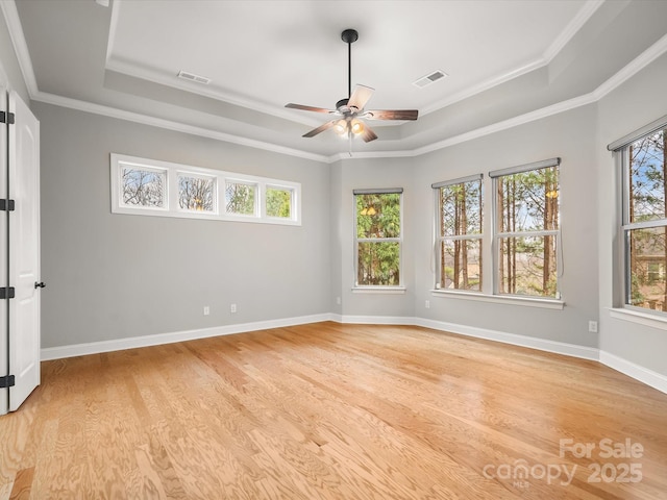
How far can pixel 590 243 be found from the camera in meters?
3.88

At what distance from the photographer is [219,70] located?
12.5ft

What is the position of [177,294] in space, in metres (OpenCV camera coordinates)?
(-2.06, 0.59, 4.64)

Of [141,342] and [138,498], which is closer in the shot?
[138,498]

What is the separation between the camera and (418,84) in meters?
4.16

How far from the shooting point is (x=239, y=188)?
5.31 m

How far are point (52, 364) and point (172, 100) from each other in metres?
3.14

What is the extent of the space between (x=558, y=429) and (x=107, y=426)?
2.97 metres

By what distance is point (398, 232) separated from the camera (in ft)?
19.2

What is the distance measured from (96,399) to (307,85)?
3770mm

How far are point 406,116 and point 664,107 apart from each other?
210 centimetres

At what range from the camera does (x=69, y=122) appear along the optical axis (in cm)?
396

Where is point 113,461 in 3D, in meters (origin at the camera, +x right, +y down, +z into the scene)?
(-1.22, 1.17, 1.94)

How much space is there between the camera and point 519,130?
4.48 metres

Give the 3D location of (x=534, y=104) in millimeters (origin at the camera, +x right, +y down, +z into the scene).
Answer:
(2329, -1687, 4078)

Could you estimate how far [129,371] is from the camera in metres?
3.45

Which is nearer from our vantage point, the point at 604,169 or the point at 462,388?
the point at 462,388

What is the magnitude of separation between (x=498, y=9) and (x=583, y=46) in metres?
0.82

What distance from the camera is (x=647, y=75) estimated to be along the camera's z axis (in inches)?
122

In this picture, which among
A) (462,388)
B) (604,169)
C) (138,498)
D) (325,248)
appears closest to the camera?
(138,498)

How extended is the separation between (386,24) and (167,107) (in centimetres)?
266

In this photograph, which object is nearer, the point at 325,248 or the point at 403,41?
the point at 403,41

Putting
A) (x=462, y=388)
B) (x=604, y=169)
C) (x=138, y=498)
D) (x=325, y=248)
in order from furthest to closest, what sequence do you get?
(x=325, y=248), (x=604, y=169), (x=462, y=388), (x=138, y=498)
